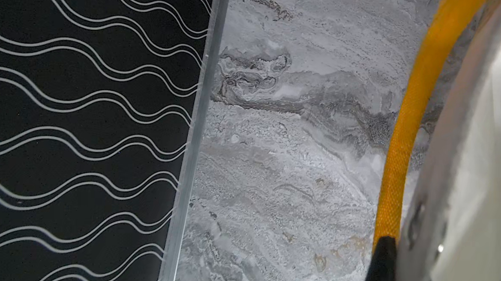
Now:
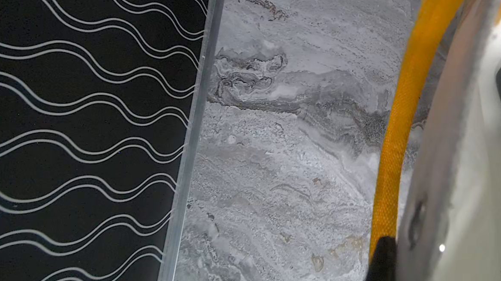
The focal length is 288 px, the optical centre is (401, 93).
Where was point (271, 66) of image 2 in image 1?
[275, 66]
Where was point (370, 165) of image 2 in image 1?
[373, 166]
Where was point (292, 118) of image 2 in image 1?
[296, 118]
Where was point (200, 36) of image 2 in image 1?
[204, 34]
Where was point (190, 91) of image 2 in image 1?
[193, 89]
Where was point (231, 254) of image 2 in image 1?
[233, 253]
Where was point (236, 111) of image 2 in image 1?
[239, 111]
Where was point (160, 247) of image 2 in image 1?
[161, 246]
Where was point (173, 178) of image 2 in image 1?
[175, 176]
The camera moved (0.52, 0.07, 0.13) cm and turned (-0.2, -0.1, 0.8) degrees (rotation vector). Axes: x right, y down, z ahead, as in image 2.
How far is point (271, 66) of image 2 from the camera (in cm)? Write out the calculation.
Same point in image 1: (275, 66)
Lens distortion: small
With the camera's turn undone = (275, 66) rotated by (0.2, 0.1, -0.8) degrees = (275, 67)
Parallax in x = 275 - 271 = 4 px, too small to triangulate
Estimated depth ≈ 36.4 cm
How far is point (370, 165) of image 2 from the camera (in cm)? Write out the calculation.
Same point in image 1: (373, 166)
Lens distortion: small
With the camera's turn undone = (373, 166) rotated by (0.2, 0.1, -0.8) degrees = (375, 165)
Parallax in x = 375 - 370 = 5 px, too small to triangulate
Estimated depth ≈ 30.6 cm
